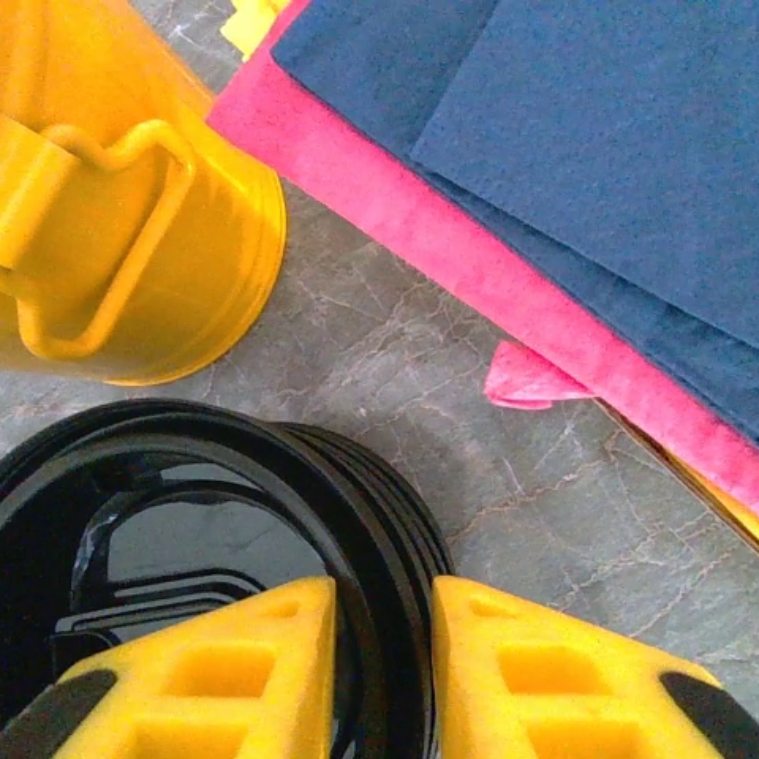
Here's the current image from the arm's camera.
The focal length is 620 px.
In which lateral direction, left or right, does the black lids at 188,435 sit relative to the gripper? left
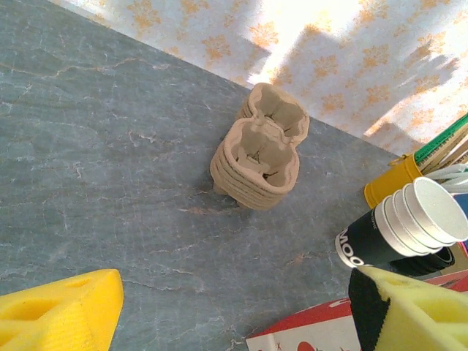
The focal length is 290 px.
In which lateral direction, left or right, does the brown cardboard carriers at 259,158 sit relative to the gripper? right
